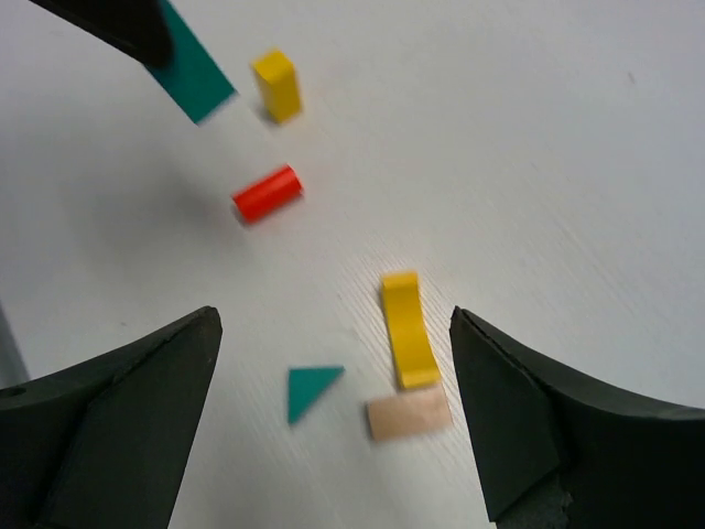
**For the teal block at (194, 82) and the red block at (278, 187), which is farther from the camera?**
the red block

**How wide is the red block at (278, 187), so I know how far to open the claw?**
2.4 centimetres

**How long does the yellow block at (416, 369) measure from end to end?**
7.5 centimetres

